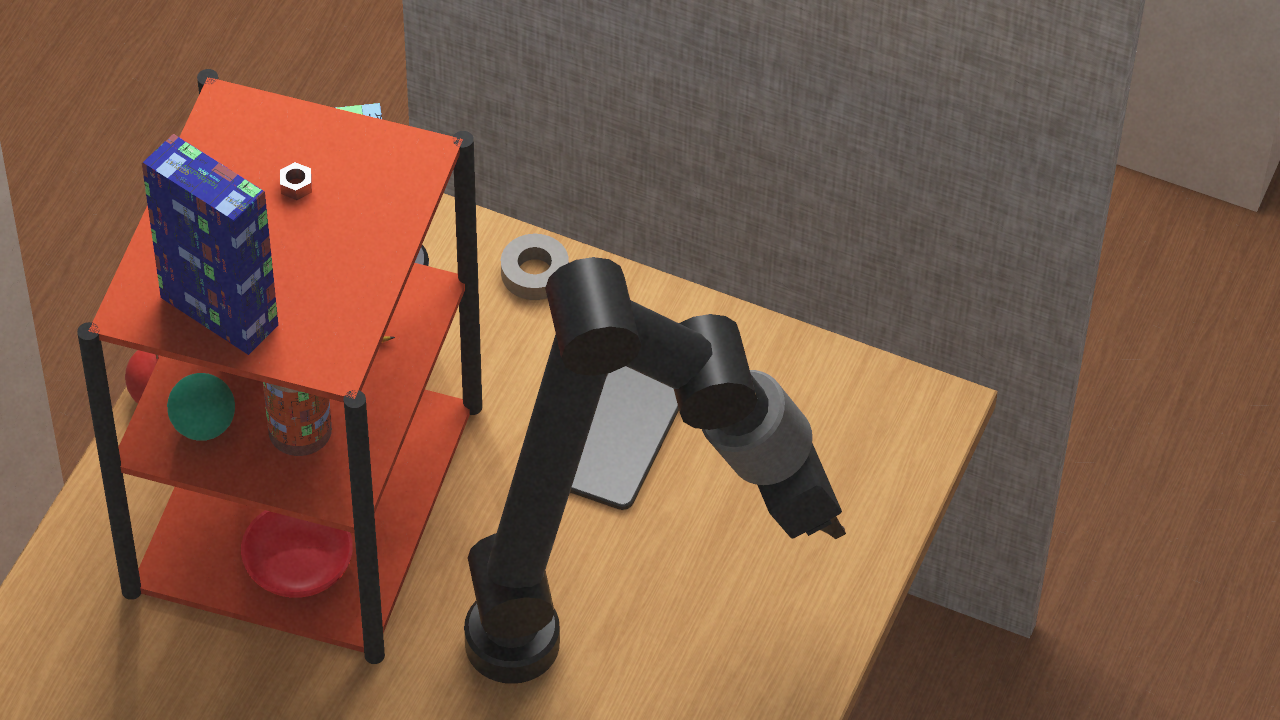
the box near (x=211, y=243) or the spot at pixel (x=1174, y=496) nearer camera	The box near (x=211, y=243)
the spot at pixel (x=1174, y=496) / the box near (x=211, y=243) distance	180 centimeters
nearer of the spot at pixel (x=14, y=71) and the nut near (x=295, y=174)	The nut near (x=295, y=174)
lens-to-bowl near (x=294, y=554) distance	358 centimeters
distance from camera to the spot at pixel (x=934, y=605)	456 centimeters
